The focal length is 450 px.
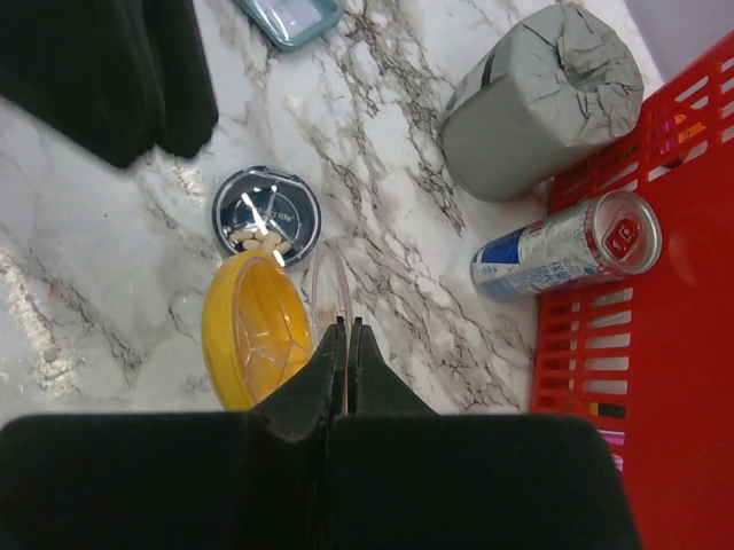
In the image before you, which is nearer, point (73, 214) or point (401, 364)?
point (73, 214)

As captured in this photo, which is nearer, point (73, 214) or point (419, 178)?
point (73, 214)

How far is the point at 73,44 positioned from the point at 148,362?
266 mm

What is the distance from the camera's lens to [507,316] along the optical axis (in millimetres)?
382

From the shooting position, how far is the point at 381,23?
0.392m

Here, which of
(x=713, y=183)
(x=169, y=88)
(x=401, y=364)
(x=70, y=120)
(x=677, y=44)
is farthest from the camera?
(x=677, y=44)

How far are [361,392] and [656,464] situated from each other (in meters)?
0.231

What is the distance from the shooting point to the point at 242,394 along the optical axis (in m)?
0.139

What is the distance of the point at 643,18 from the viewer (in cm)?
50.3

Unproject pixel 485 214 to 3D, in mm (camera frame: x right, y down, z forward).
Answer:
(101, -55, 393)

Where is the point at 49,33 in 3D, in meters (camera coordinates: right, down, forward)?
(-0.043, -0.033, 0.060)

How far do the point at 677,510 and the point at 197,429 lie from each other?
0.274m

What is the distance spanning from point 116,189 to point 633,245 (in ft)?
1.085

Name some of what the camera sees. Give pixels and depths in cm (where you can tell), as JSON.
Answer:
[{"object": "silvery dish", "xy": [266, 218], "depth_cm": 31.7}, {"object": "thin clear lid", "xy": [329, 288]}, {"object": "translucent orange dish", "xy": [256, 334]}]

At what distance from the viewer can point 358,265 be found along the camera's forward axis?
1.140ft

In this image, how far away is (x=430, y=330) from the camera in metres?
0.358

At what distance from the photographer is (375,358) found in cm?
11.2

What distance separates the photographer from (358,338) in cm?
12.9
